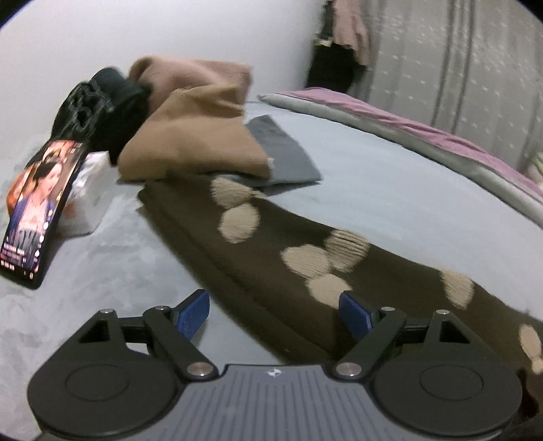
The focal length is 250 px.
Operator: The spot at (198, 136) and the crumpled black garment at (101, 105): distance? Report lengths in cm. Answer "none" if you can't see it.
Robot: Around 20.3 cm
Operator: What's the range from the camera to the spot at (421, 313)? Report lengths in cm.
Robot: Around 16.6 cm
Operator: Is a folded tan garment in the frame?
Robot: Yep
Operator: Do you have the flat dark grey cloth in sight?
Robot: Yep
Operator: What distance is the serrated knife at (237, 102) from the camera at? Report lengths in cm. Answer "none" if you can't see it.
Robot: none
